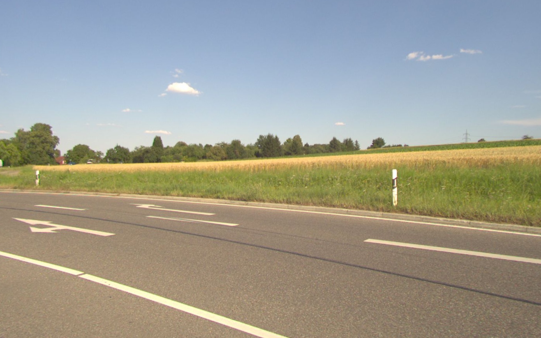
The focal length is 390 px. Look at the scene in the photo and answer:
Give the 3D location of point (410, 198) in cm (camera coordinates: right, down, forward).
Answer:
(355, 71, 991)

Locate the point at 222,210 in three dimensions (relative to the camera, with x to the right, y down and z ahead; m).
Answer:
(-1.43, 1.19, 11.64)

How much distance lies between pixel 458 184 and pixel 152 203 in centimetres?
1029

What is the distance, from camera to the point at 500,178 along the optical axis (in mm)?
11335

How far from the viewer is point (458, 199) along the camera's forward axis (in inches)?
368

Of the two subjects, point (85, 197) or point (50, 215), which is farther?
point (85, 197)

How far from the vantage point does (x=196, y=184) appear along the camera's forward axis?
52.7 feet

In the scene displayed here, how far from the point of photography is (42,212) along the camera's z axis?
12332 mm

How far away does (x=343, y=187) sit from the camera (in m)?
13.4

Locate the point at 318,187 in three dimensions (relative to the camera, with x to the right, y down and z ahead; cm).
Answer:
(179, 68, 1456)

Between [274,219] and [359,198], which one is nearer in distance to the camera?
[274,219]

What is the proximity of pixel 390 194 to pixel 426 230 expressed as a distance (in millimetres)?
3705

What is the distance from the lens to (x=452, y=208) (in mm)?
8780

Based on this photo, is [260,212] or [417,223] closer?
[417,223]

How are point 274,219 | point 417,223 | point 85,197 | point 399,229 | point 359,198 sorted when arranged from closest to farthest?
point 399,229, point 417,223, point 274,219, point 359,198, point 85,197

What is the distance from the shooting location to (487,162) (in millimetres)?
17222

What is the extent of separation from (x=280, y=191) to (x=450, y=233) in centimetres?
861

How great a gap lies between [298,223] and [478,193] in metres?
5.68

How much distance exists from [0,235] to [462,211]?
9853mm

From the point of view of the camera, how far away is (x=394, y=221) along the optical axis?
8854 millimetres

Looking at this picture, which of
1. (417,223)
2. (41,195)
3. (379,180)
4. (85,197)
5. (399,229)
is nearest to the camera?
(399,229)

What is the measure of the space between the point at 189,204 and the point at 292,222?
561cm

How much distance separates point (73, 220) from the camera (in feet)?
33.0
